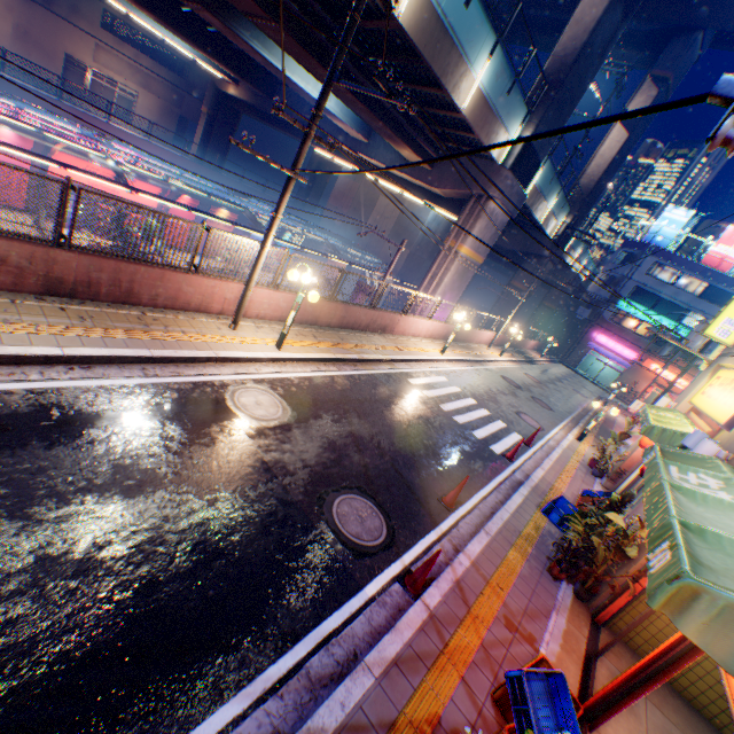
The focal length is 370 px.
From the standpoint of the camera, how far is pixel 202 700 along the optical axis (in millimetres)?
3436

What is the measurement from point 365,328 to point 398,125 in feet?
34.0

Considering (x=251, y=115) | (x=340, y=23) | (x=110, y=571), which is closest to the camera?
(x=110, y=571)

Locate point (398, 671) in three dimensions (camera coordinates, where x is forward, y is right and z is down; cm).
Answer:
(430, 37, 357)

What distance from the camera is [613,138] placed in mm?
27984

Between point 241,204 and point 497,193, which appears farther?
point 241,204

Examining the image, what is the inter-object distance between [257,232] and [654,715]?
2170cm

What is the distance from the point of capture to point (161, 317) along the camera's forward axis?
8.56 meters

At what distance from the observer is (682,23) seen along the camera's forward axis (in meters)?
24.6

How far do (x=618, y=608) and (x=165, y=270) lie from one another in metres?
11.3

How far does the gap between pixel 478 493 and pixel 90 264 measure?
9.91 m

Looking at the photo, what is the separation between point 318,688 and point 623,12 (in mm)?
27527

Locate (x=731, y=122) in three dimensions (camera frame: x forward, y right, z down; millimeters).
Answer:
(1604, 1592, -1070)

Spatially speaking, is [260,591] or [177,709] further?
[260,591]

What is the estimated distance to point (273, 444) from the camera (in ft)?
22.9

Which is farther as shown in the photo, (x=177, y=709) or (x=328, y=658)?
(x=328, y=658)

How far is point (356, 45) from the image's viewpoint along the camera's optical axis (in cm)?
1407

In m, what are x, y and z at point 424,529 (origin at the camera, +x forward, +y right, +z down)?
(6.99, 1.10, 3.09)

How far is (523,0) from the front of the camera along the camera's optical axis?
30.2 m

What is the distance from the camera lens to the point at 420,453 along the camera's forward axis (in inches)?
370

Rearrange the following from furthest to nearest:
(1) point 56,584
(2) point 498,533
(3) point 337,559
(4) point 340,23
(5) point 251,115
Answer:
1. (5) point 251,115
2. (4) point 340,23
3. (2) point 498,533
4. (3) point 337,559
5. (1) point 56,584

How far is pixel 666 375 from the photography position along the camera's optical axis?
40.4 m

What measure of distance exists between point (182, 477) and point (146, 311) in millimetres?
4821
